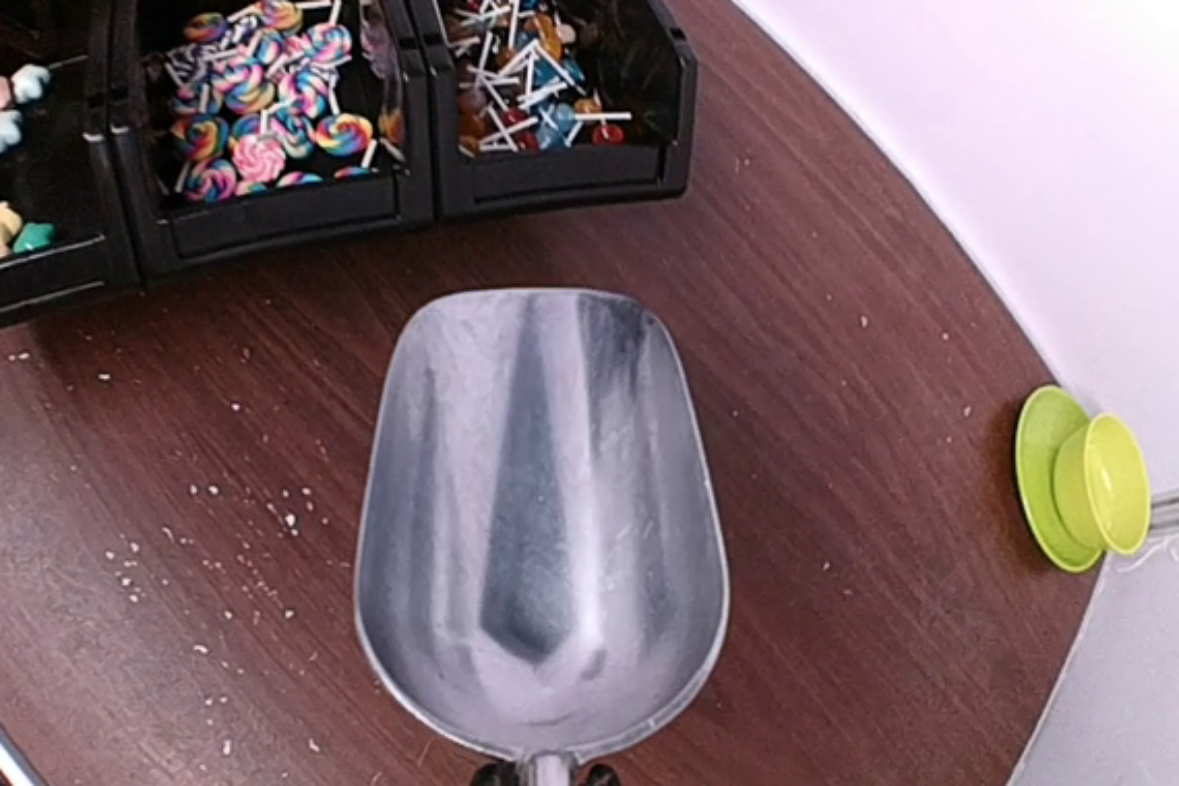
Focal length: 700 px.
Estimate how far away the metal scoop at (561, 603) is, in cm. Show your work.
Physical size ≈ 5.6 cm
Edge pixels: (356, 603), (727, 603)
Apparent size = 727 − 356 = 371 px
Distance from the camera = focal length × physical size ÷ apparent size = 700 × 5.6 ÷ 371 = 10.6 cm
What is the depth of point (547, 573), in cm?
11.6
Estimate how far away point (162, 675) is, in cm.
27.8
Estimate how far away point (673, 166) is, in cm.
30.8
